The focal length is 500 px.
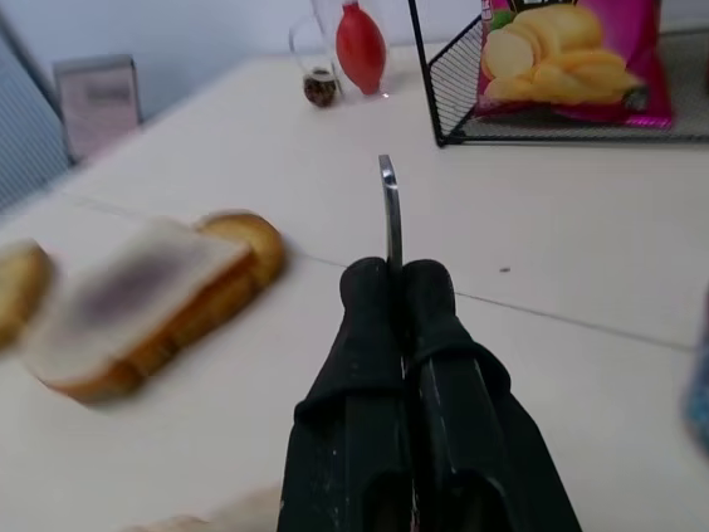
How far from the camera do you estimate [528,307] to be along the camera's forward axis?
9.69 inches

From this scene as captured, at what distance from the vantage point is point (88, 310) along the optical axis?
0.984 feet

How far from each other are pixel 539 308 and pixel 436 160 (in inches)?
6.94

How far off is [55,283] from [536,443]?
0.442 m

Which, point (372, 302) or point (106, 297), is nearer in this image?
point (372, 302)

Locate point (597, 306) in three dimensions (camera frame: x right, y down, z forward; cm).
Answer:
(11.5, 1.9, 23.5)

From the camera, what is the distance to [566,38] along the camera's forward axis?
30.9cm

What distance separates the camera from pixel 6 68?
1293 millimetres

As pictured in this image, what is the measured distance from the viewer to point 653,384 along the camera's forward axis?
0.649 ft

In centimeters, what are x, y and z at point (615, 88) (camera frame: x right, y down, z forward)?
(16.7, -11.3, 32.0)

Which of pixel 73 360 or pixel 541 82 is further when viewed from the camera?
pixel 541 82

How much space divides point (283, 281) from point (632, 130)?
255 mm

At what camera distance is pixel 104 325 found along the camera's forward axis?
0.930ft

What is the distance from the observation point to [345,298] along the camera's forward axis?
0.093m

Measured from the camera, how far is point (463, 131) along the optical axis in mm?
398

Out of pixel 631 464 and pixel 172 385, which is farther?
pixel 172 385

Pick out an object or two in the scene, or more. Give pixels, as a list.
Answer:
- slim spoon handle [389, 211]

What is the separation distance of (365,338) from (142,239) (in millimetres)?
315
